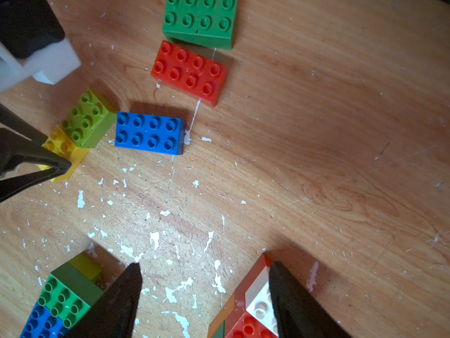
If you convert top-origin pixel y to y-up coordinates using y' = height - y, which has the smaller y', the green brick @ [197, 21] or the yellow brick @ [58, 143]?
The yellow brick.
After releasing the yellow brick @ [58, 143], which way in the camera image should the wrist move to get to the green brick @ [197, 21], right or left?
Right.
To group a napkin with the blue brick @ [150, 133], which side of the photo, left or right, should it be placed on?
Left.
Drawing a vertical divider line midway between the yellow brick @ [58, 143] and the blue brick @ [150, 133], which side of it is the blue brick @ [150, 133] on, left or right?
Right.
